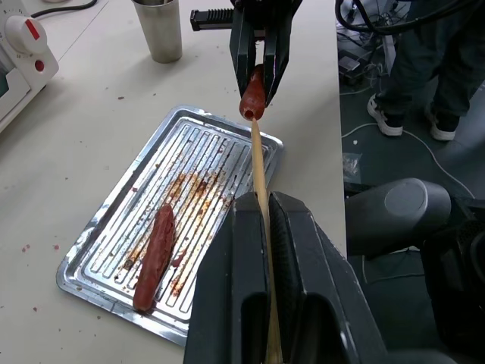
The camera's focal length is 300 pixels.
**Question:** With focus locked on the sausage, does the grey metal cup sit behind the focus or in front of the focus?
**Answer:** behind the focus

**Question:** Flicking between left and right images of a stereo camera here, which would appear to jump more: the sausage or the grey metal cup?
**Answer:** the sausage

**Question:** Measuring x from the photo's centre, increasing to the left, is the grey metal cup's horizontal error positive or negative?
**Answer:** positive

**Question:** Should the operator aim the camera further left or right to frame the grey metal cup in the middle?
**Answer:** left

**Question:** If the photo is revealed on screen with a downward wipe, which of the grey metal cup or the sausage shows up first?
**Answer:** the grey metal cup

